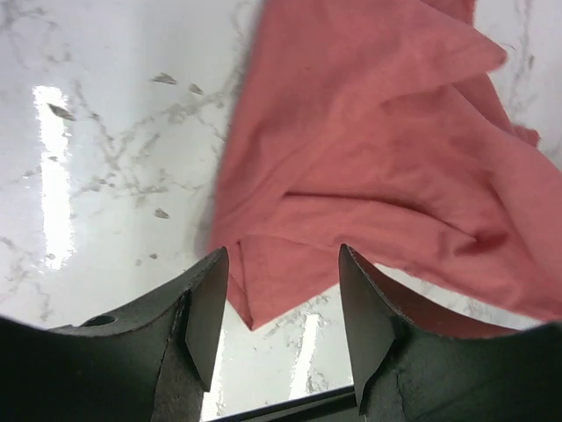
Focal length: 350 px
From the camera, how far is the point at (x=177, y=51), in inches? approximately 8.5 inches
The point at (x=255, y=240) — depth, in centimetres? approximately 27.7 centimetres
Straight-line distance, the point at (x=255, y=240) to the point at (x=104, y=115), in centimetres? approximately 13.7 centimetres
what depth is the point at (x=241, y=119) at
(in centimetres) approximately 24.0 centimetres
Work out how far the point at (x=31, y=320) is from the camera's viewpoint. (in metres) approximately 0.235 metres
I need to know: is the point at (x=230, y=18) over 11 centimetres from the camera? yes
